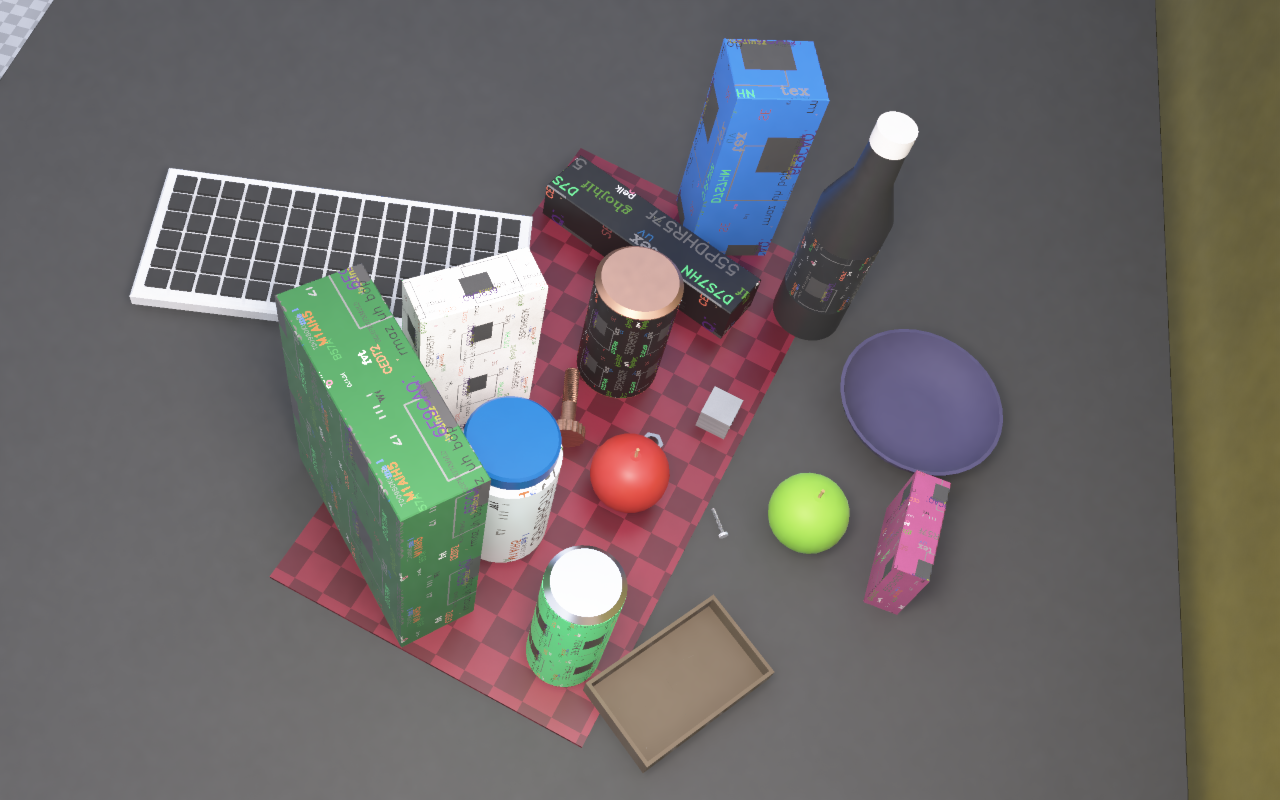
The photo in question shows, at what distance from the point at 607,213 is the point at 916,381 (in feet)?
0.976

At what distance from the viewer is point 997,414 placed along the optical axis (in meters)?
1.005

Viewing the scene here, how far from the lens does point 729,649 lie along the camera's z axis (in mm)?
891

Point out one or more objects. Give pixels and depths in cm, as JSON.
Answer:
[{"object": "tray", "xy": [677, 682], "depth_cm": 87.3}, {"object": "can", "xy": [575, 614], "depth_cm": 74.7}]

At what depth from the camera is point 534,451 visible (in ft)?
2.620

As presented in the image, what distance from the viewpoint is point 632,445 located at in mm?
904

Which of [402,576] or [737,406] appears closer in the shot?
[402,576]

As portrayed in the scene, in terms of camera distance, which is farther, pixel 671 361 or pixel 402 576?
pixel 671 361

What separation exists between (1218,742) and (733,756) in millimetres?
406

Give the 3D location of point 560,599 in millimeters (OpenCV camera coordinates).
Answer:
(-49, 122, 750)

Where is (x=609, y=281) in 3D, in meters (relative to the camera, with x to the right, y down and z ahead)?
(-0.022, -0.086, 0.892)

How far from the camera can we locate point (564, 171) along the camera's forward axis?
41.13 inches

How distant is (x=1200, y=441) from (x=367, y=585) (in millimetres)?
750

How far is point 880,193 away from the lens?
2.960 ft

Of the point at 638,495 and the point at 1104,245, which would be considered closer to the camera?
the point at 638,495

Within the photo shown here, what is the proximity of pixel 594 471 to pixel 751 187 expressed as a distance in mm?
273

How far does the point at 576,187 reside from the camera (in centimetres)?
103.8

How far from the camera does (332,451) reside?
777 millimetres
